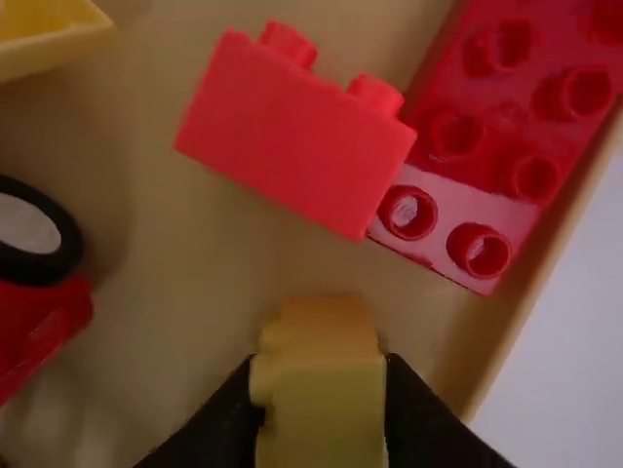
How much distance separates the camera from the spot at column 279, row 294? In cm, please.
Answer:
Maybe 9 cm.
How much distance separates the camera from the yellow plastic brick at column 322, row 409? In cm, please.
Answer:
Maybe 7 cm.
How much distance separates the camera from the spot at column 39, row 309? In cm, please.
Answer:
Maybe 7 cm.
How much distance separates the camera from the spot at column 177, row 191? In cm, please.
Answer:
Maybe 9 cm.
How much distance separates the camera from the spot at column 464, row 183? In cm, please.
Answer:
Maybe 7 cm.
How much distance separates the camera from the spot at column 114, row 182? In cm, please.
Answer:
Maybe 9 cm.
